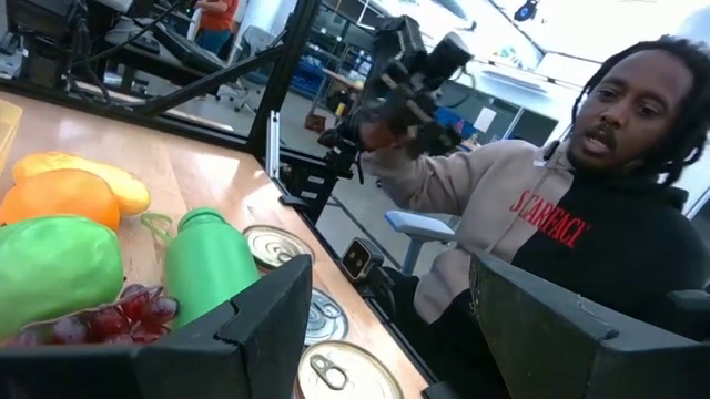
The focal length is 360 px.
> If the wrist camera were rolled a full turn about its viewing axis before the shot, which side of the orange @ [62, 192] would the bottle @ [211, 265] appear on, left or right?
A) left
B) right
B) right
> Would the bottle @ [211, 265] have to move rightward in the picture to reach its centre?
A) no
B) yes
B) yes
